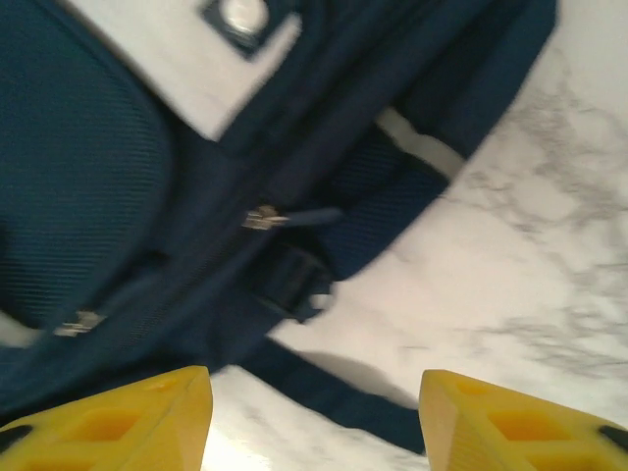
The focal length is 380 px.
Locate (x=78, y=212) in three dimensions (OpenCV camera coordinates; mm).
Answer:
(-101, -10, 161)

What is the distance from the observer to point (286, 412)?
22.1 centimetres

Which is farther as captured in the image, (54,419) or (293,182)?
(293,182)

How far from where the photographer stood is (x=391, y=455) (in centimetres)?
22.3

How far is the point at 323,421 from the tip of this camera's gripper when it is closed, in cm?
14.7

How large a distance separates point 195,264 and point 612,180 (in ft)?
0.766

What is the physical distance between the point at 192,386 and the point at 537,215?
21.1 cm

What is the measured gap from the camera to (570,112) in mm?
216

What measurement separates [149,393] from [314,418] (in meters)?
0.167

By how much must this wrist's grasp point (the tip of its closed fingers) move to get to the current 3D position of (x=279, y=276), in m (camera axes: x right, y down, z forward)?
(-0.019, -0.016, 0.091)

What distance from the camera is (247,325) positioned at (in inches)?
7.74

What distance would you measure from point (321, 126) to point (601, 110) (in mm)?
170

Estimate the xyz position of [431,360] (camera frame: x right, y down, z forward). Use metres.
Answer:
(0.067, 0.073, 0.221)

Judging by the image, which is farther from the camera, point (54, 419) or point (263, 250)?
point (263, 250)

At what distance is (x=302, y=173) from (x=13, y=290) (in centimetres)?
13.6

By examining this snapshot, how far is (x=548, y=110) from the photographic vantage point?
0.216 m

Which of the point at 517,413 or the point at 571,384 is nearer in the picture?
the point at 517,413

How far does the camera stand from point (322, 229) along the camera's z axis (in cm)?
18.7

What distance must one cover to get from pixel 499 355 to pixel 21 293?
246 millimetres

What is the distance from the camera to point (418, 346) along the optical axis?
0.725 ft

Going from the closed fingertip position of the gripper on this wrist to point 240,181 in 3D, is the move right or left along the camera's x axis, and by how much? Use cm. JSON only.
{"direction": "left", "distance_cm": 3.3}

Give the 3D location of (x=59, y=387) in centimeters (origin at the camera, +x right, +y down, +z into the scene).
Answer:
(-11.9, 7.0, 17.5)

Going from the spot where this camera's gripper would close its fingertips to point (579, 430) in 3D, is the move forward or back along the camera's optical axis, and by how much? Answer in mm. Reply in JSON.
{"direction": "back", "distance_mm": 31}

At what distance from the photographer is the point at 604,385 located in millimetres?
224

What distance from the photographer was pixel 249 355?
0.217 metres
